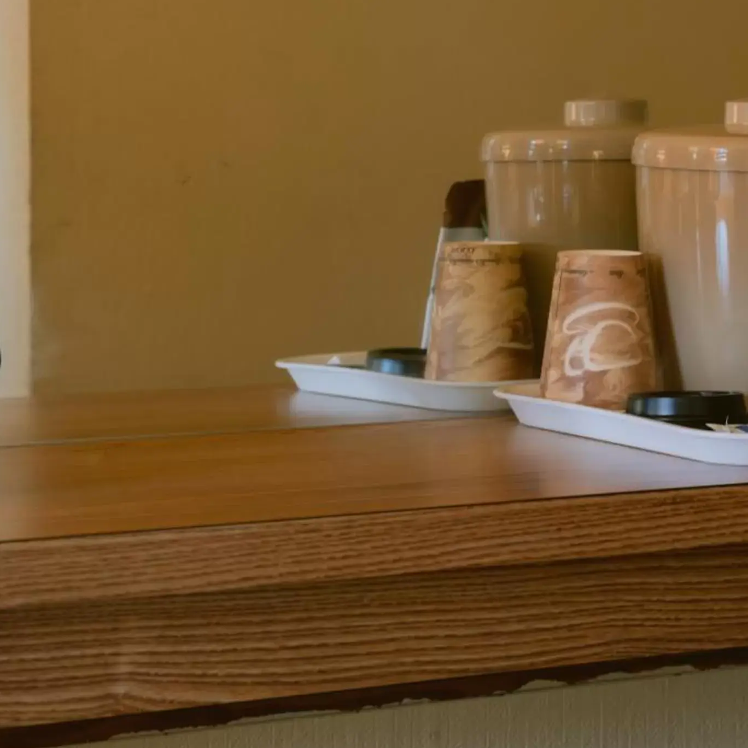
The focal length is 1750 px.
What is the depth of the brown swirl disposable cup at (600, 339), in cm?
120.7
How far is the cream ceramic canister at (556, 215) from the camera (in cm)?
133.7
